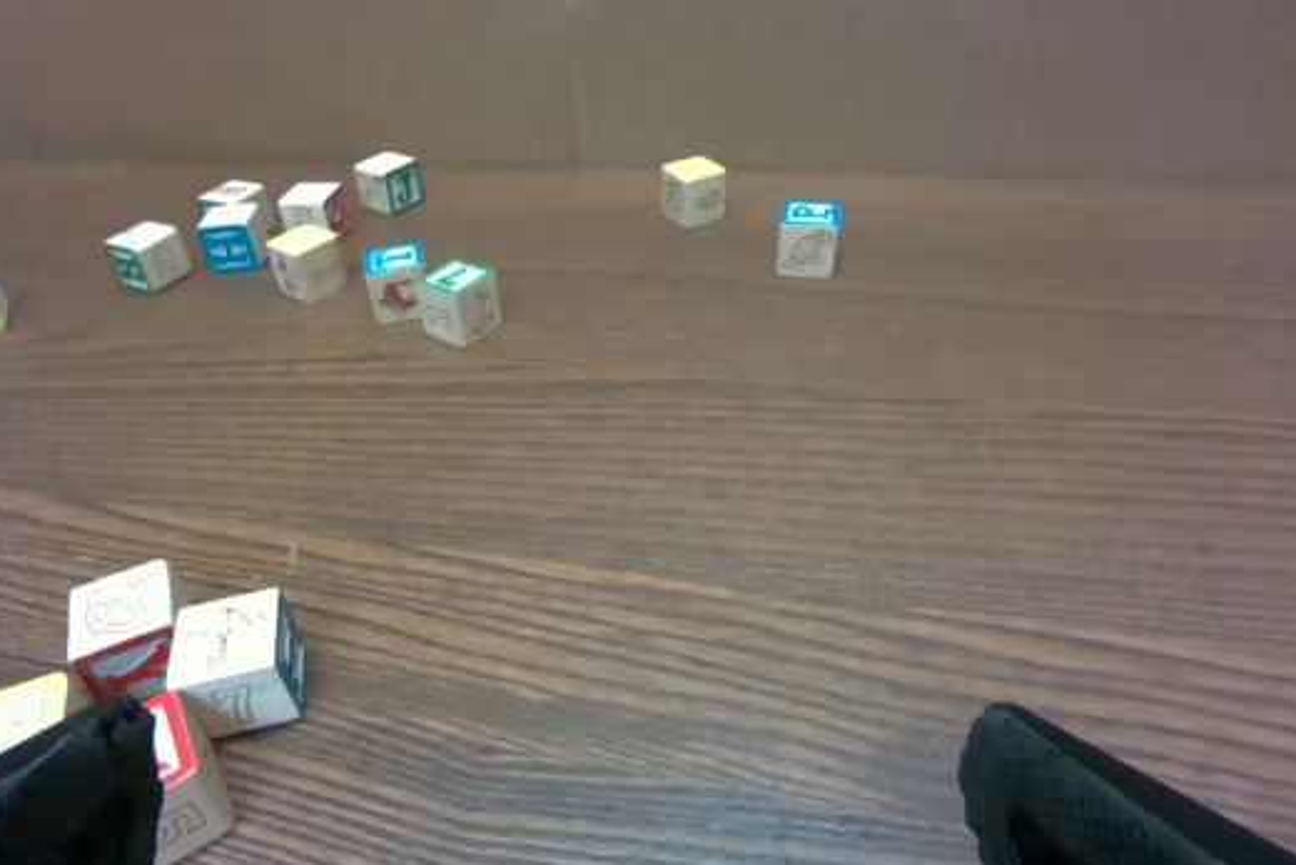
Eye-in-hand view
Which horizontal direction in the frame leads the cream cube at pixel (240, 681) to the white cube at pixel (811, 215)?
right
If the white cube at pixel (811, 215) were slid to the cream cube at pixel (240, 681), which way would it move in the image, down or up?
down
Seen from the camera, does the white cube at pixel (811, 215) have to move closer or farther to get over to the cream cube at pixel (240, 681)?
closer
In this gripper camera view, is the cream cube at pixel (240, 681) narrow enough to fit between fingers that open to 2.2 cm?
no
